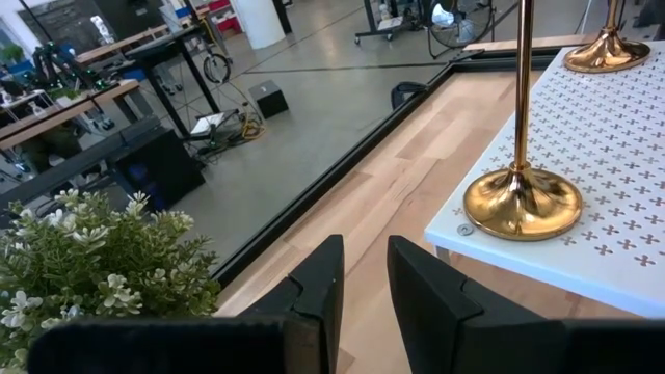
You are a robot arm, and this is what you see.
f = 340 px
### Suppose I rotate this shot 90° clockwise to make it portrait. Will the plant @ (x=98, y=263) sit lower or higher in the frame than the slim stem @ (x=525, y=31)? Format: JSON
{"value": "higher"}

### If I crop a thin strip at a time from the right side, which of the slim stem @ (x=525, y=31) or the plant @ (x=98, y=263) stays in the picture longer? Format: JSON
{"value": "the plant"}

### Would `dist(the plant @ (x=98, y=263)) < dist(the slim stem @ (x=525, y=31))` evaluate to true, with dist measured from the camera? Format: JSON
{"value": "no"}

